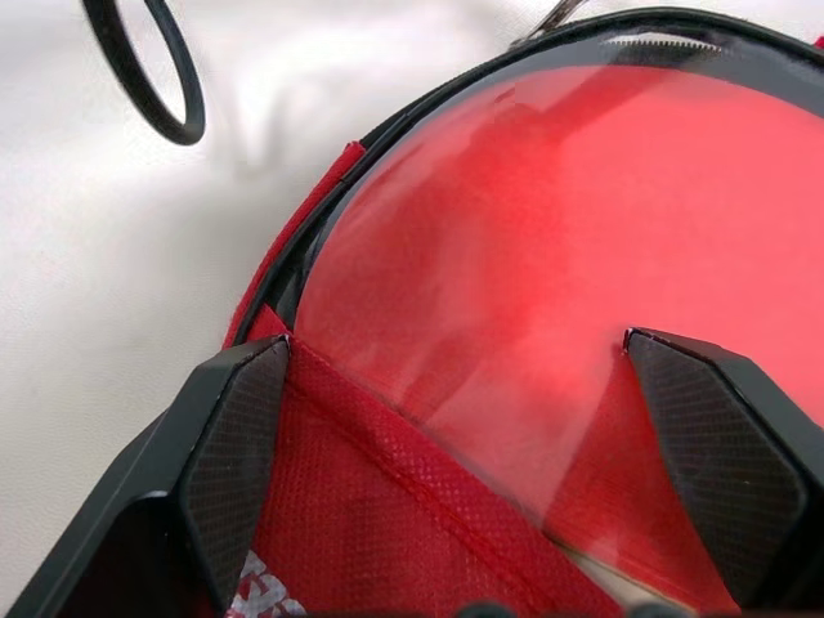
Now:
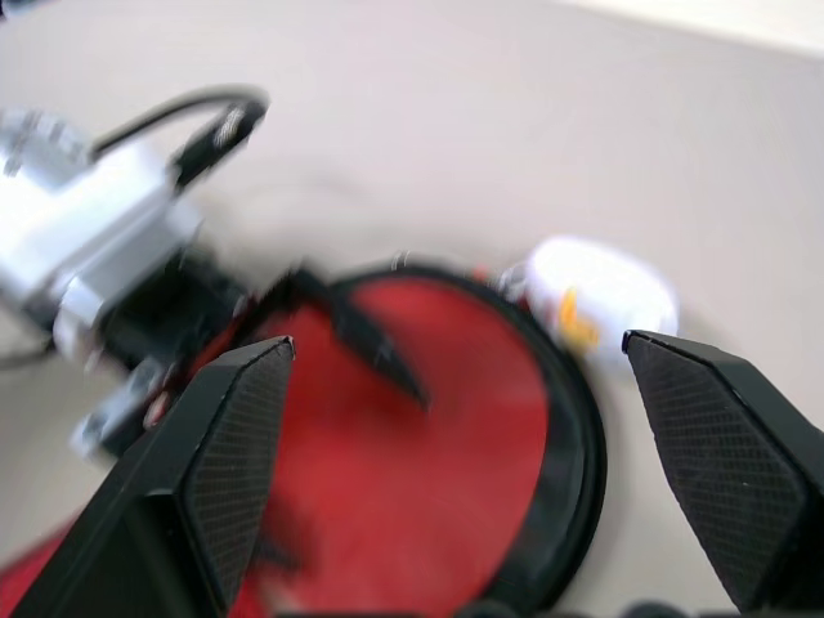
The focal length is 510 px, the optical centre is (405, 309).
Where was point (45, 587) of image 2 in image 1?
on the gripper
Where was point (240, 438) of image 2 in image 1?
on the gripper
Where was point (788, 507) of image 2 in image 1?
on the gripper
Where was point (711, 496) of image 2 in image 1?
on the gripper
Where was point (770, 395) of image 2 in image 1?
on the gripper
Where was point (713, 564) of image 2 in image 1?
on the gripper
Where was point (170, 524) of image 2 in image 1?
on the gripper
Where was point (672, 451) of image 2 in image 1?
on the gripper
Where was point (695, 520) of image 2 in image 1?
on the gripper
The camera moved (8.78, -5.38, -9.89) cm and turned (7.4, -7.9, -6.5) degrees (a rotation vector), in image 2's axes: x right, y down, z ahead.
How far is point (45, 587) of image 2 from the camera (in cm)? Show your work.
Same point in image 1: it moves with the camera, so can't triangulate
Depth by eye ≈ 5.2 cm
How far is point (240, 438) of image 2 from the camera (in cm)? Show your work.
Same point in image 1: it moves with the camera, so can't triangulate
Depth by eye ≈ 7.4 cm
